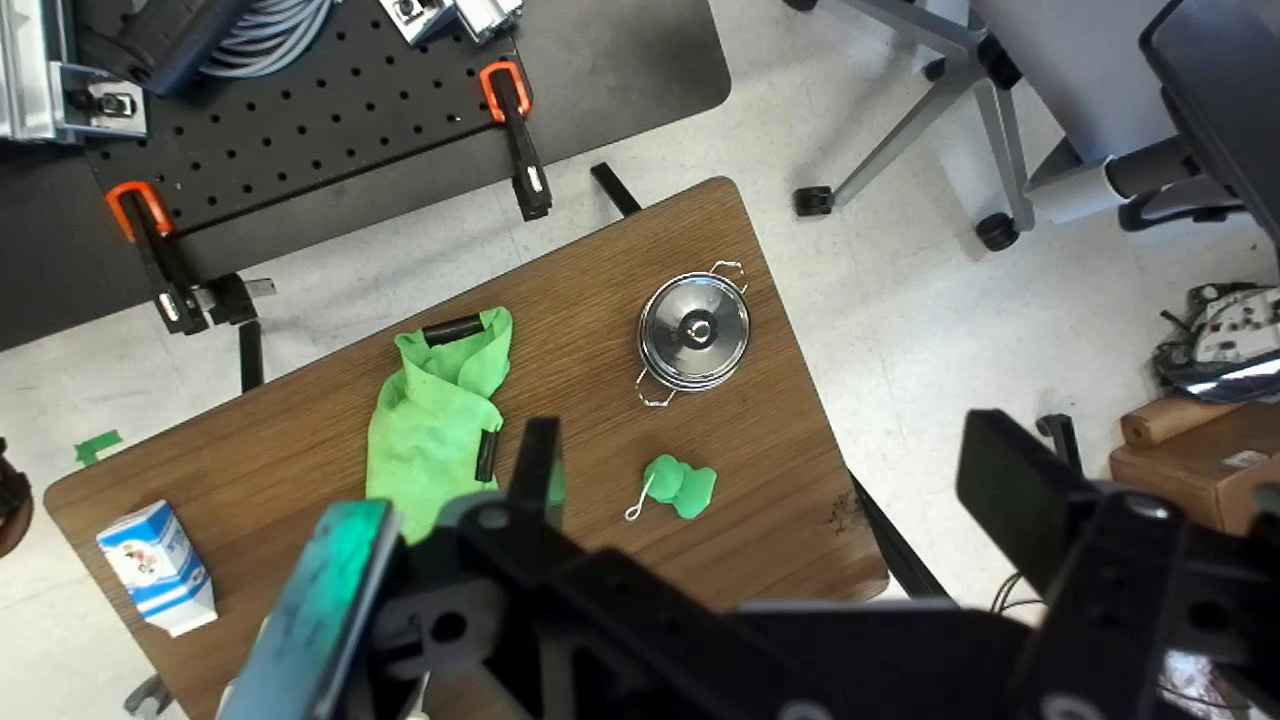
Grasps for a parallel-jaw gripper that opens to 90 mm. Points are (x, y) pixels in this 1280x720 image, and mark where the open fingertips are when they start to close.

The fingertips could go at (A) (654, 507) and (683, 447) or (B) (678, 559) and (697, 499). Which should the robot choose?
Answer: A

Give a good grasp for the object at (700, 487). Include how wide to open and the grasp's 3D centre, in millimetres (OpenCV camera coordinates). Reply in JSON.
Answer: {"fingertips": [[662, 510], [687, 450]], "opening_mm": 61, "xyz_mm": [32, 109, 680]}

